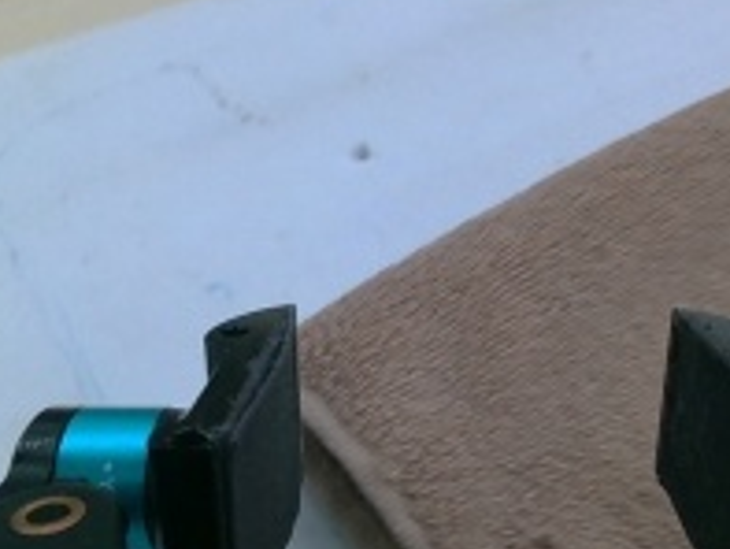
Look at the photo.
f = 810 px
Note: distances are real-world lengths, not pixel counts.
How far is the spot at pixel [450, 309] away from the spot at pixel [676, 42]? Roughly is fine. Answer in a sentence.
As the crow flies, the spot at pixel [450, 309] to the spot at pixel [676, 42] is 15 cm.
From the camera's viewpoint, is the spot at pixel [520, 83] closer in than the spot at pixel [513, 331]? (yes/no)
no
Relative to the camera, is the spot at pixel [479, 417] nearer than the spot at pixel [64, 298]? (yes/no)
yes
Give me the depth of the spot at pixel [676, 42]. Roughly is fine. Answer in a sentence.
In this image, the depth of the spot at pixel [676, 42] is roughly 26 cm.
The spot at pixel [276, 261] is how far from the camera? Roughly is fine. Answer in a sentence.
The spot at pixel [276, 261] lies at roughly 20 cm from the camera.
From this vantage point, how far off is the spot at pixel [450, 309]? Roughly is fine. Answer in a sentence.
From where the picture was taken, the spot at pixel [450, 309] is about 17 cm away.
